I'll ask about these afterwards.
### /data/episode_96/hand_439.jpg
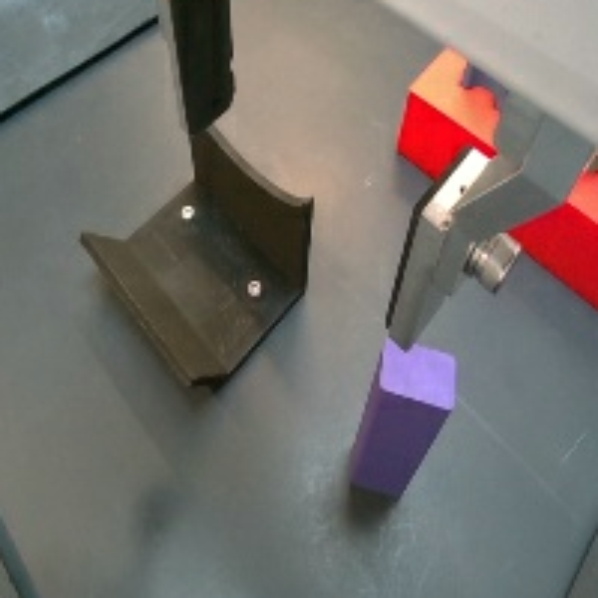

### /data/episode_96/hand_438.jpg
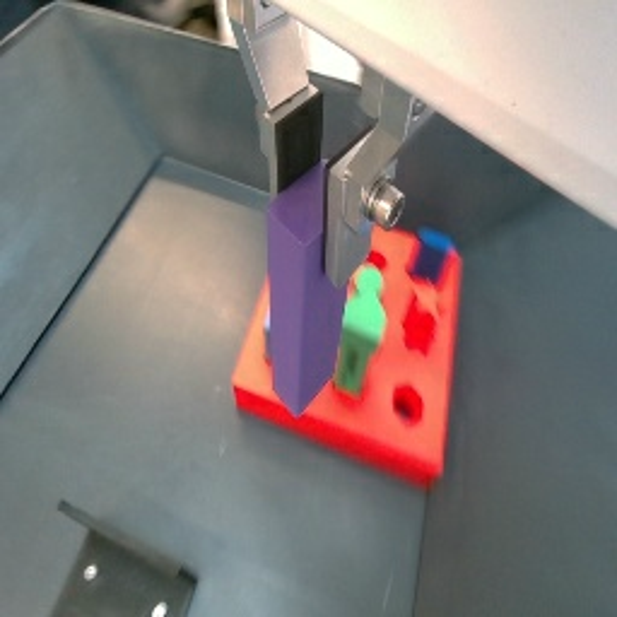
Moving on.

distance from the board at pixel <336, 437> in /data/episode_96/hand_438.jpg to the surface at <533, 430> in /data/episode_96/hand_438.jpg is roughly 19.5 centimeters
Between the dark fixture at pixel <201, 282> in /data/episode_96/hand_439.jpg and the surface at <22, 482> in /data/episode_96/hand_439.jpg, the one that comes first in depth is the surface at <22, 482> in /data/episode_96/hand_439.jpg.
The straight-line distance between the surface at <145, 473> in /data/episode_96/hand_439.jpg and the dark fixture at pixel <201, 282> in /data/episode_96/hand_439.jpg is 10.7 centimeters.
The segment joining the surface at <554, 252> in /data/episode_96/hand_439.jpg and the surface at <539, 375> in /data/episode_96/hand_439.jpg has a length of 7.5 centimeters.
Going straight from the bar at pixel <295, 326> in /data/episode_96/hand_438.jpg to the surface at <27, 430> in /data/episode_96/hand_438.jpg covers 42.3 centimeters.
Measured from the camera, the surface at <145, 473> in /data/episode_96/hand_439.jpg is 28.4 centimeters away.
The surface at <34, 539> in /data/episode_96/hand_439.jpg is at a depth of 26.4 centimeters.
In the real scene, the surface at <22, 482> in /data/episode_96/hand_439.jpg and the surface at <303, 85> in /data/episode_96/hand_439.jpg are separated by 34.1 centimeters, point to point.
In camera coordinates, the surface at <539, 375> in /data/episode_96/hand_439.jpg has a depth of 32.8 centimeters.
